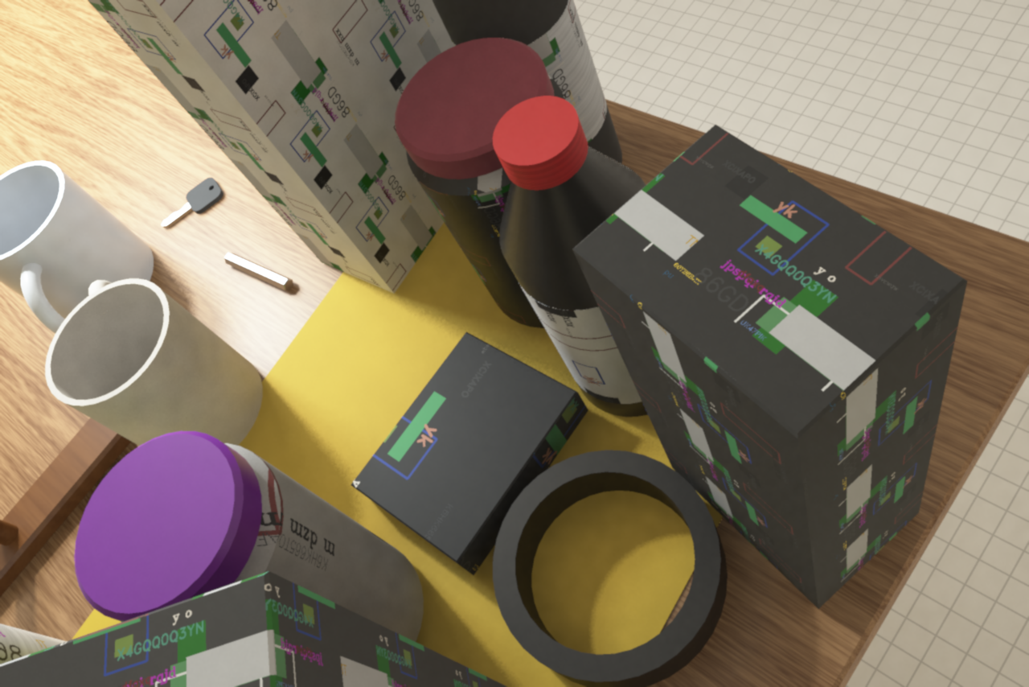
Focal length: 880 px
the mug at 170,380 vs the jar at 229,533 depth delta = 15.2 cm
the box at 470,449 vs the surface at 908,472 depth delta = 11.1 cm
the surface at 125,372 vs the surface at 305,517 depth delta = 17.2 cm
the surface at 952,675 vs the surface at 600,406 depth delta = 69.0 cm
